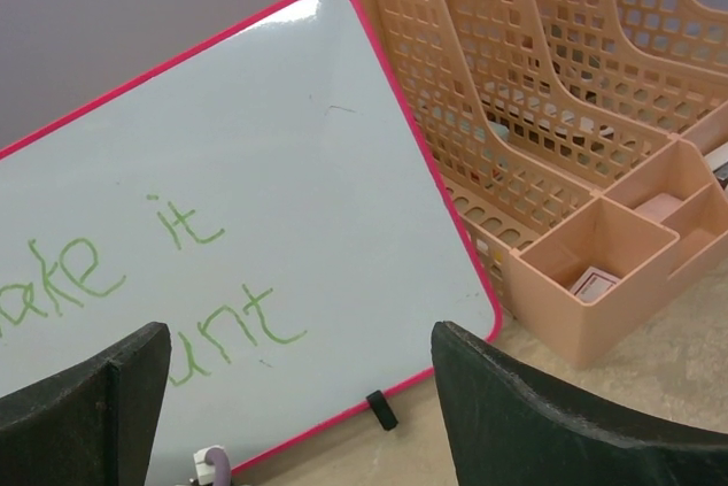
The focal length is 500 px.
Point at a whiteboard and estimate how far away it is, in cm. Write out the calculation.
Position in the image: (223, 207)
Endpoints: (89, 106), (267, 451)
Size in the image = √((267 − 89)² + (451 − 106)²) = 388 px
Actual size ≈ 29.5 cm
Depth = focal length × actual size / size in the image = 500 × 29.5 / 388 = 38.0 cm
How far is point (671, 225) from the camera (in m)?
0.388
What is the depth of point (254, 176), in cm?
36.8
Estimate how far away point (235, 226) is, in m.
0.373
